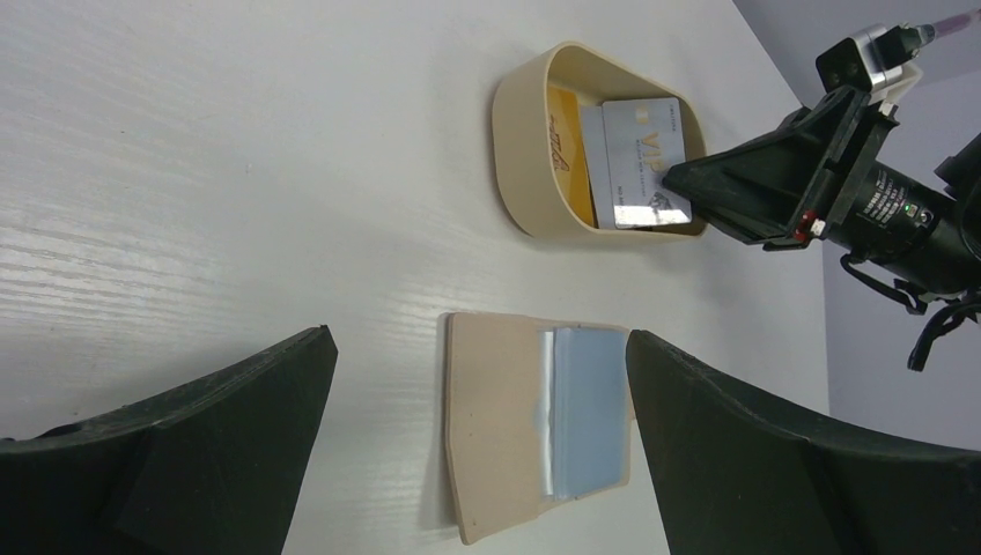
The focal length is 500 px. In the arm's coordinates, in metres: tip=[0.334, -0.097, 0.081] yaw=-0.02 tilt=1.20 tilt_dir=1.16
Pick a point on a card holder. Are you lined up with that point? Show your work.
Card holder: pixel (492, 438)
Spot straight below the gripper: (355, 343)
Error right in the picture ≈ 0.077 m
Error up in the picture ≈ -0.045 m
Picture right, in the arm's axes = (cos(yaw), sin(yaw)) = (cos(-0.02), sin(-0.02)) = (1.000, -0.020)
Picture up, in the arm's axes = (-sin(yaw), cos(yaw)) = (0.020, 1.000)
Move = error right × picture right + error up × picture up = 0.077 × (1.000, -0.020) + (-0.045) × (0.020, 1.000) = (0.076, -0.047) m
Goal = tip + move = (0.334, -0.097) + (0.076, -0.047) = (0.410, -0.144) m
Distance to move = √(0.076² + (-0.047)²) = 0.089 m
Lined up (within 0.02 m)? 0.089 ≥ 0.02, so no
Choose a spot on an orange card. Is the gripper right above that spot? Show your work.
Orange card: pixel (565, 140)
Spot straight below the gripper: (355, 343)
Error right in the picture ≈ 0.125 m
Error up in the picture ≈ 0.124 m
Picture right, in the arm's axes = (cos(yaw), sin(yaw)) = (cos(-0.02), sin(-0.02)) = (1.000, -0.020)
Picture up, in the arm's axes = (-sin(yaw), cos(yaw)) = (0.020, 1.000)
Move = error right × picture right + error up × picture up = 0.125 × (1.000, -0.020) + 0.124 × (0.020, 1.000) = (0.127, 0.121) m
Goal = tip + move = (0.334, -0.097) + (0.127, 0.121) = (0.461, 0.024) m
Distance to move = √(0.127² + 0.121²) = 0.175 m
Lined up (within 0.02 m)? 0.175 ≥ 0.02, so no
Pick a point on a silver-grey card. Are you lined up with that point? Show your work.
Silver-grey card: pixel (636, 156)
Spot straight below the gripper: (355, 343)
Error right in the picture ≈ 0.182 m
Error up in the picture ≈ 0.127 m
Picture right, in the arm's axes = (cos(yaw), sin(yaw)) = (cos(-0.02), sin(-0.02)) = (1.000, -0.020)
Picture up, in the arm's axes = (-sin(yaw), cos(yaw)) = (0.020, 1.000)
Move = error right × picture right + error up × picture up = 0.182 × (1.000, -0.020) + 0.127 × (0.020, 1.000) = (0.185, 0.123) m
Goal = tip + move = (0.334, -0.097) + (0.185, 0.123) = (0.519, 0.026) m
Distance to move = √(0.185² + 0.123²) = 0.222 m
Lined up (within 0.02 m)? 0.222 ≥ 0.02, so no
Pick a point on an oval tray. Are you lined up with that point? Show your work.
Oval tray: pixel (515, 152)
Spot straight below the gripper: (355, 343)
Error right in the picture ≈ 0.071 m
Error up in the picture ≈ 0.096 m
Picture right, in the arm's axes = (cos(yaw), sin(yaw)) = (cos(-0.02), sin(-0.02)) = (1.000, -0.020)
Picture up, in the arm's axes = (-sin(yaw), cos(yaw)) = (0.020, 1.000)
Move = error right × picture right + error up × picture up = 0.071 × (1.000, -0.020) + 0.096 × (0.020, 1.000) = (0.073, 0.095) m
Goal = tip + move = (0.334, -0.097) + (0.073, 0.095) = (0.407, -0.002) m
Distance to move = √(0.073² + 0.095²) = 0.120 m
Lined up (within 0.02 m)? 0.120 ≥ 0.02, so no
